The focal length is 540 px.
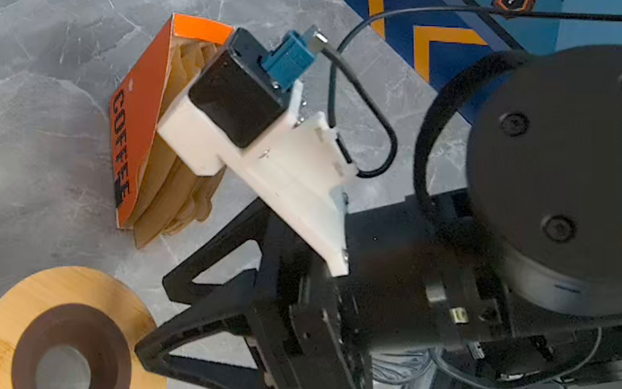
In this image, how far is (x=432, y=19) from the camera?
0.74 metres

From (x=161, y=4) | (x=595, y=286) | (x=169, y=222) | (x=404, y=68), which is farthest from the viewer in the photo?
(x=404, y=68)

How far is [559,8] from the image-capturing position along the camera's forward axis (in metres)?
0.69

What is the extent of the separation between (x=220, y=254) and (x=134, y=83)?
18.0 cm

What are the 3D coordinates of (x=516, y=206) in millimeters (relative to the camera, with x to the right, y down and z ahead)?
(49, 2, 154)

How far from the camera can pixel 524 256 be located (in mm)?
152

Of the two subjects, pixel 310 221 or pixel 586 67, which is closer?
pixel 586 67

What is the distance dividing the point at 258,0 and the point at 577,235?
0.52 m

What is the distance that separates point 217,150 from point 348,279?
0.07 metres

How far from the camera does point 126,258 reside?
0.40 metres

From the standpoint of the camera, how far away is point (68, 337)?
0.863ft

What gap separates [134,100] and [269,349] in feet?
0.80

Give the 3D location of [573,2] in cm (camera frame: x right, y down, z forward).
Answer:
(28.0, -20.4, 67.6)

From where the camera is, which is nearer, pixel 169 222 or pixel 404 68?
pixel 169 222

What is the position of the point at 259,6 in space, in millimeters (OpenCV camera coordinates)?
(-62, -199, 601)

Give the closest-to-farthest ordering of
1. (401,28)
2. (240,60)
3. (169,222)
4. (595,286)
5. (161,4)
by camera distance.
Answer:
(595,286) → (240,60) → (169,222) → (161,4) → (401,28)

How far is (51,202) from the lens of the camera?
375 millimetres

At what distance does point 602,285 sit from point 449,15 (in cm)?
63.8

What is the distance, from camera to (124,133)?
0.40 meters

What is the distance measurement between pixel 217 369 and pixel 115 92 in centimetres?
26.1

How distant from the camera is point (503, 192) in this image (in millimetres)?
155

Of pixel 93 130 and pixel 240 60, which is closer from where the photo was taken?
pixel 240 60

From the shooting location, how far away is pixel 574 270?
148 mm
